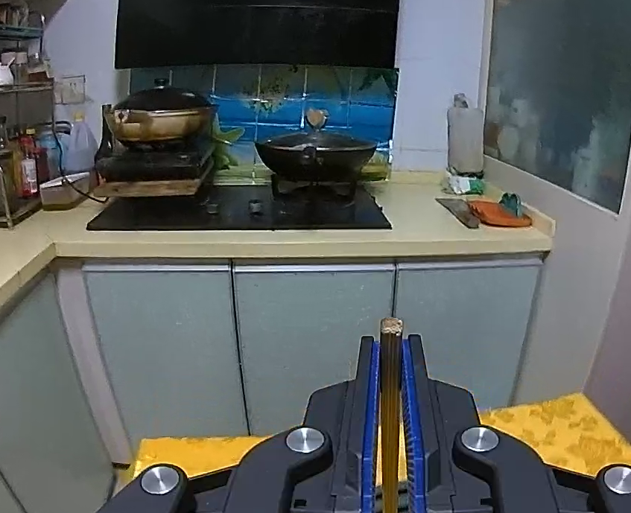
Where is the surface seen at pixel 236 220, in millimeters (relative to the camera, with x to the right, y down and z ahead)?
(-188, -85, 1080)

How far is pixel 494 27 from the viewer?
4.233ft

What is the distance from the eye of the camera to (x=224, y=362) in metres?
1.084

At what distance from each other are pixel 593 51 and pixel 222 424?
1.289 m

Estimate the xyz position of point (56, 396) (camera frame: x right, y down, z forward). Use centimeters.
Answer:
(-62.4, 33.0, 93.2)

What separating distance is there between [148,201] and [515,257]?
96.1cm

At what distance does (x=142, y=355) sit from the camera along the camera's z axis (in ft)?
3.501

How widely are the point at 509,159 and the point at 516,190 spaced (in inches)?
4.73

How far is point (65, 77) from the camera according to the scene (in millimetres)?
1297

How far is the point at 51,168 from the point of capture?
3.979 feet

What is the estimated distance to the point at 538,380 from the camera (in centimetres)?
106.4

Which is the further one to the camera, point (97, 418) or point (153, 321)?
point (97, 418)

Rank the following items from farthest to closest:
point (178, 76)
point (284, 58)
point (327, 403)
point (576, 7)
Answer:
1. point (178, 76)
2. point (284, 58)
3. point (576, 7)
4. point (327, 403)

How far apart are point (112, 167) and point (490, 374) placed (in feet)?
3.663

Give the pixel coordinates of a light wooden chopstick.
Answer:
(390, 491)

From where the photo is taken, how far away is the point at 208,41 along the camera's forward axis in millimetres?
1197

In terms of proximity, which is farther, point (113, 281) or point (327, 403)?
point (113, 281)

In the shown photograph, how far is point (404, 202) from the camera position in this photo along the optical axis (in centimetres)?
126.4
